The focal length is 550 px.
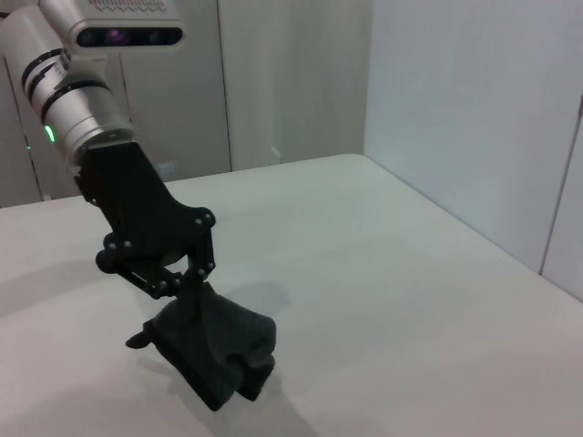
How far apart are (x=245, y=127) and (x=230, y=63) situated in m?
0.219

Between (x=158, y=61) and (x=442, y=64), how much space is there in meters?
1.318

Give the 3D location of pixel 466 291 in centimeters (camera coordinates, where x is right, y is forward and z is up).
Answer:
(17.6, 57.5, -7.4)

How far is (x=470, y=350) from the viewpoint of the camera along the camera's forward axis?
49.7 centimetres

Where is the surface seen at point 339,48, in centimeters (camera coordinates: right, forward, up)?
(9.1, 121.2, 37.6)

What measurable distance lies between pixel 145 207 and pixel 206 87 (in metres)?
1.601

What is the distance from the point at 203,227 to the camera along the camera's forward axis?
39.5 cm

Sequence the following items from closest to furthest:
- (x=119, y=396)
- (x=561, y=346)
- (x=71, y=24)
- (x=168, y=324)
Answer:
(x=71, y=24), (x=168, y=324), (x=119, y=396), (x=561, y=346)

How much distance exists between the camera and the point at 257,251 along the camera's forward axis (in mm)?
636

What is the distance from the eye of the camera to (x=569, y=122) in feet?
1.731

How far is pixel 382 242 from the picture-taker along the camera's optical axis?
2.160 ft

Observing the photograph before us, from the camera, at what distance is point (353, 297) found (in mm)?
563

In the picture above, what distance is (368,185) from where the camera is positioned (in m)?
0.798

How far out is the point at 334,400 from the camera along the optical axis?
1.455ft

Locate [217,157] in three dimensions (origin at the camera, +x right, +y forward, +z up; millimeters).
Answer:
(-300, 2063, 236)

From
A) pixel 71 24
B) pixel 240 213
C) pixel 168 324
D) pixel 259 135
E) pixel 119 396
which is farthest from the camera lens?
pixel 259 135

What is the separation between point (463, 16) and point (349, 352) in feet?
1.320

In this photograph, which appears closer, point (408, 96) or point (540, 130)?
point (540, 130)

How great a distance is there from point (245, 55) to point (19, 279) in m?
1.286

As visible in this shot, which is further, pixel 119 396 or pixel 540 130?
pixel 540 130

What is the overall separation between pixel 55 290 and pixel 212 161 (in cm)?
153.1

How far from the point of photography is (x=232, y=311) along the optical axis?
396 millimetres

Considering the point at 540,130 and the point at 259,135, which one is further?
the point at 259,135
